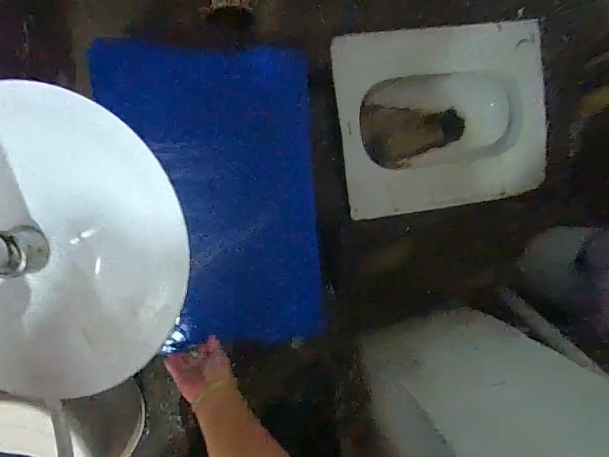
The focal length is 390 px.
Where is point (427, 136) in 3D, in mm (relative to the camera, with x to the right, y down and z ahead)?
(321, -238, 1009)

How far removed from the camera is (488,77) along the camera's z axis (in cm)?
96.9

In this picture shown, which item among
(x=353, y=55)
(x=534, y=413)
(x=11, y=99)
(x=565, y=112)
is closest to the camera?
(x=11, y=99)

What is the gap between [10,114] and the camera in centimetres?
22.6

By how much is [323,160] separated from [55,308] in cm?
72.1

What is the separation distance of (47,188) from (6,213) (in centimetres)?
3.2

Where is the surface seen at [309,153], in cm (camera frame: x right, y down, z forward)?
(0.9, -13.2, 68.5)

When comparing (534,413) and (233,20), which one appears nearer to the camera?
(534,413)

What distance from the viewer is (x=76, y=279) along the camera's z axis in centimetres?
23.6

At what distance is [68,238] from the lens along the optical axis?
234mm

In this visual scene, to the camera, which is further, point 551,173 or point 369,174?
point 551,173

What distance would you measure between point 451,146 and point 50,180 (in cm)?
100.1

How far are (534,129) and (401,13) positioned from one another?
0.428m

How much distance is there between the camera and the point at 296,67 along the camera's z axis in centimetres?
69.8

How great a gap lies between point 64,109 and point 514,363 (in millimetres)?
593

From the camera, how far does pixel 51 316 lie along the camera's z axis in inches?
9.57

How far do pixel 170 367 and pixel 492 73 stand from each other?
3.202ft

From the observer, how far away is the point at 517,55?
93.4 centimetres

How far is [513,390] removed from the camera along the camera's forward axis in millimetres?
532

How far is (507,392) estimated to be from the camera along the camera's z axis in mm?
540

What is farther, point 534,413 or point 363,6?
point 363,6

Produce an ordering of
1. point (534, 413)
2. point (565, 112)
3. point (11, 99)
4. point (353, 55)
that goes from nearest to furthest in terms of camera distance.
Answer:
1. point (11, 99)
2. point (534, 413)
3. point (353, 55)
4. point (565, 112)

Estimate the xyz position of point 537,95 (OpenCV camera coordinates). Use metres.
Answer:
(0.556, -0.317, 0.927)
